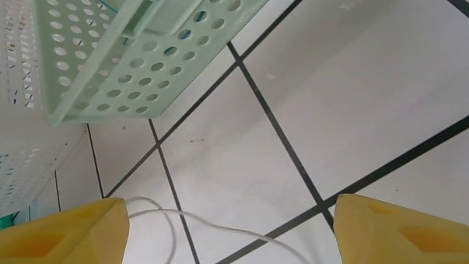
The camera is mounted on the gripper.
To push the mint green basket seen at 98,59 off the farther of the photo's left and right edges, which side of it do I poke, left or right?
left

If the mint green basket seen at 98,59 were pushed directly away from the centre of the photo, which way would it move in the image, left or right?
left

